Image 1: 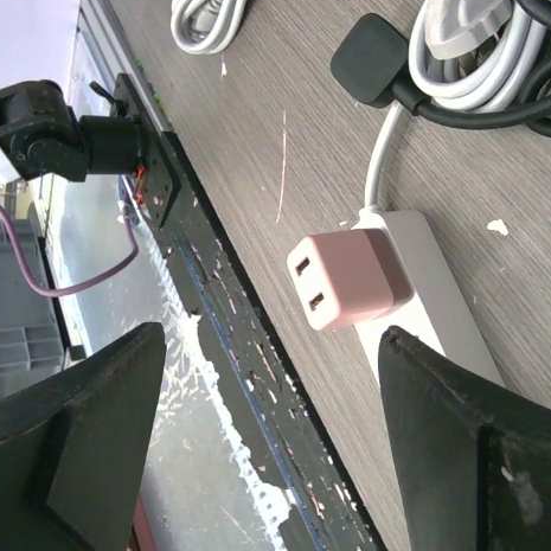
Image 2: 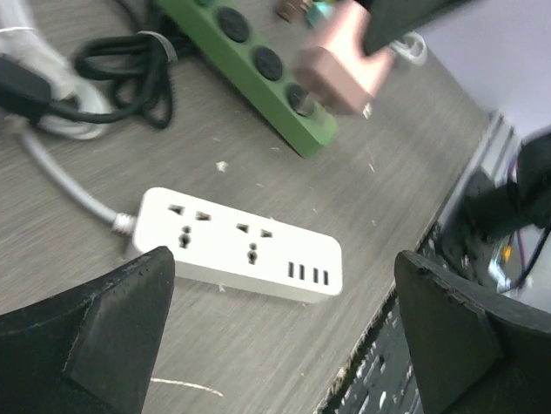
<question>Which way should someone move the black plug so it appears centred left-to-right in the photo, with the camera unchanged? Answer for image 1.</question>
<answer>Left.</answer>
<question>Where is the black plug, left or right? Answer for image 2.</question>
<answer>Left.</answer>
